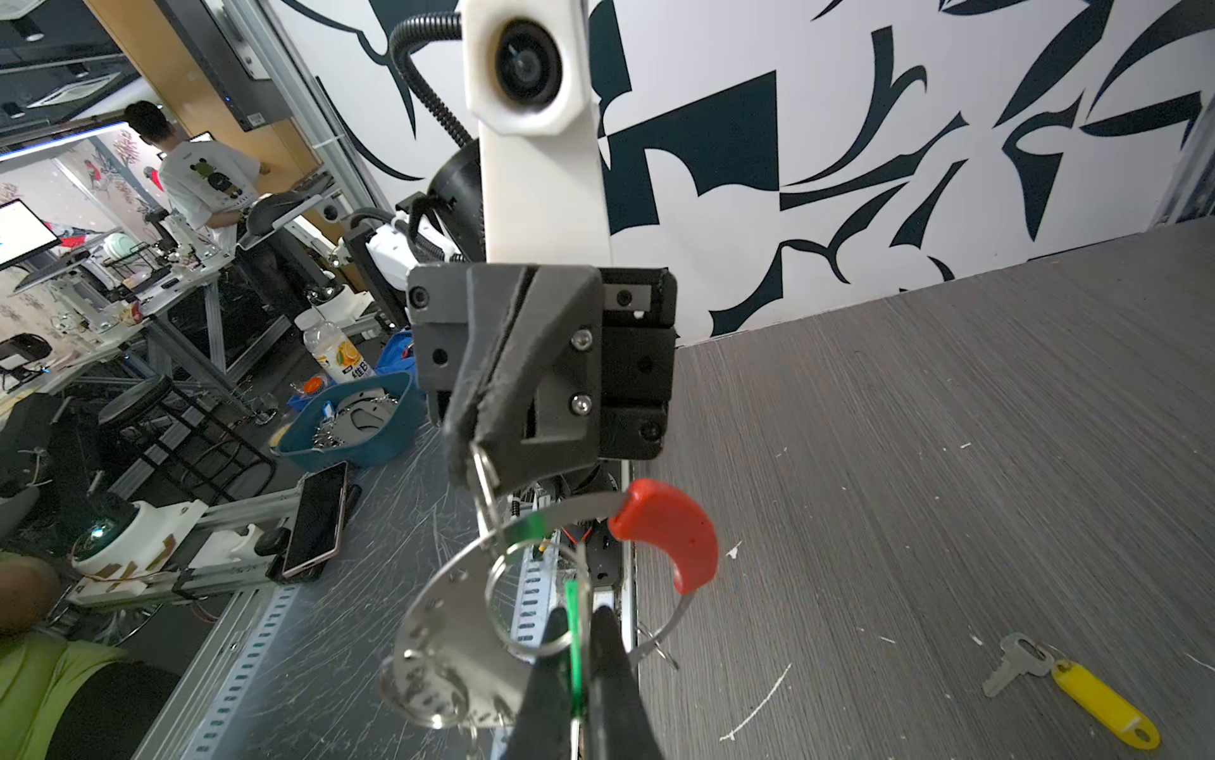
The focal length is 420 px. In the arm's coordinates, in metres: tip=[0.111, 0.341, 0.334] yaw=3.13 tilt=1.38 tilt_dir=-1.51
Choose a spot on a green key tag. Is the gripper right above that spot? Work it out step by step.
Green key tag: pixel (574, 632)
Where the gripper would land: below the image
Error right in the image ~ 0.004 m
Error up in the image ~ -0.006 m (measured parallel to the ground, though from here the point appears above the landing spot)
Image right, in the arm's axes = (cos(yaw), sin(yaw)) = (cos(3.13), sin(3.13)) = (-1.000, 0.012)
Image up, in the arm's axes = (-sin(yaw), cos(yaw)) = (-0.012, -1.000)
Move = error right * image right + error up * image up = 0.004 * (-1.000, 0.012) + (-0.006) * (-0.012, -1.000) = (-0.004, 0.006) m
New position = tip + move = (0.111, 0.341) + (-0.004, 0.006) = (0.107, 0.347) m
Distance to move = sqrt((-0.004)**2 + 0.006**2) = 0.007 m
Lined up (within 0.02 m)? 0.007 < 0.02, so yes
